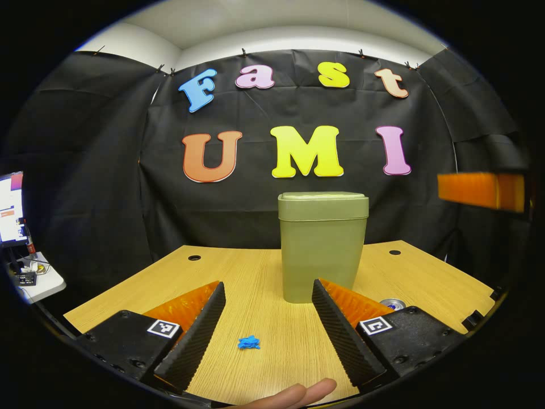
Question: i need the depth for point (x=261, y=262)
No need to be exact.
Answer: 59 cm

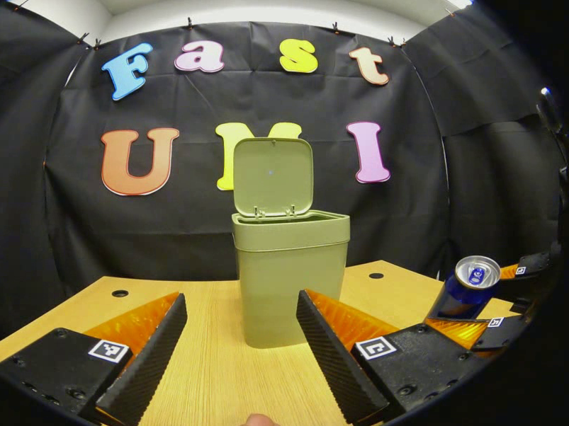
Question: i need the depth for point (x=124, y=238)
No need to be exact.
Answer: 61 cm

